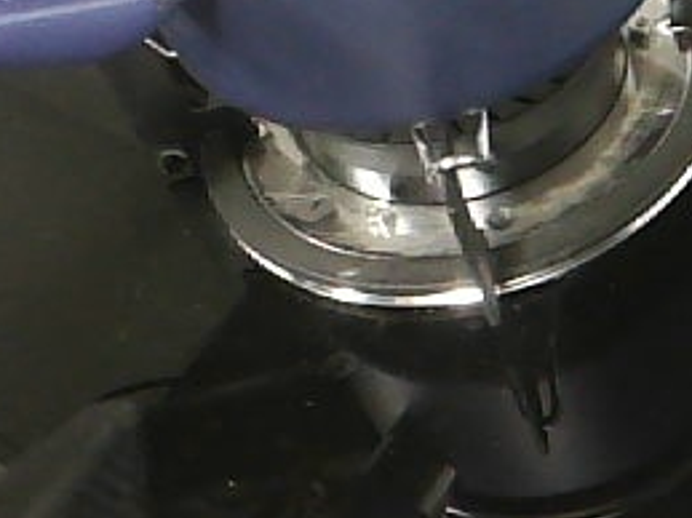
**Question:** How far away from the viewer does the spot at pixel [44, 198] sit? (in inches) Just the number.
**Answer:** 18.3

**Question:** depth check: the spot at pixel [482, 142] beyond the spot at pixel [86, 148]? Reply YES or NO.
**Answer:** NO

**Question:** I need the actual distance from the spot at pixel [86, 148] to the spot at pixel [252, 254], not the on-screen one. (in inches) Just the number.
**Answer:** 4.0

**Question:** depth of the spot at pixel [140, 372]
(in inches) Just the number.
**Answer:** 15.8

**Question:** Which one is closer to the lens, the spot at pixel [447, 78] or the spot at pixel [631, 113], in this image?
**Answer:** spot at pixel [447, 78]

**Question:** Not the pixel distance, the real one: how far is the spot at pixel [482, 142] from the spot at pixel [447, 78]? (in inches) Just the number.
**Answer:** 1.2

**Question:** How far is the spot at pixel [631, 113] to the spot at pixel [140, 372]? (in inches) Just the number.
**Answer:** 6.4

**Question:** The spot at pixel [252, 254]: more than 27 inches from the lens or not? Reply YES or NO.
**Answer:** NO

